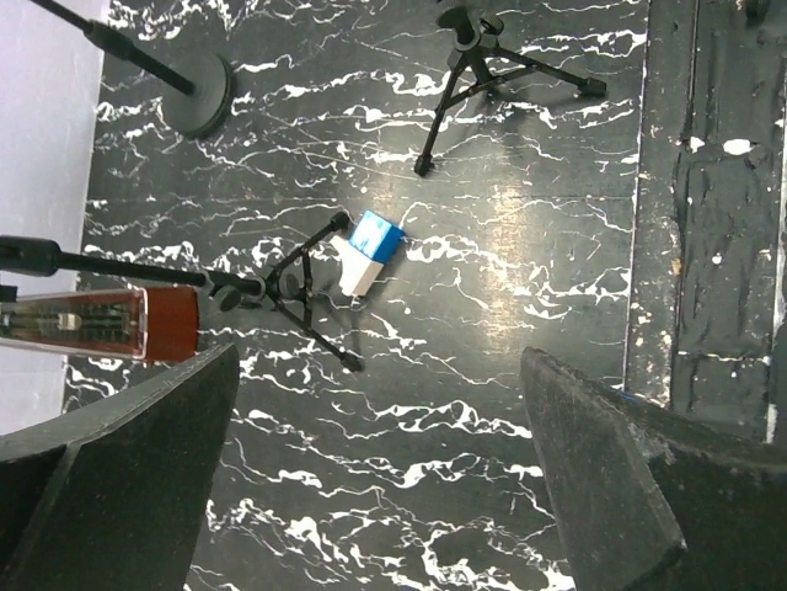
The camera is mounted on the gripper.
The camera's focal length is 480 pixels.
left/right distance from the fingertips to the tripod at <476, 43>
Answer in centimeters. Right by 7.4 centimeters
What distance along the pointing axis separates the jaws from the tripod at <476, 43> in centimeters? About 31.5 centimeters
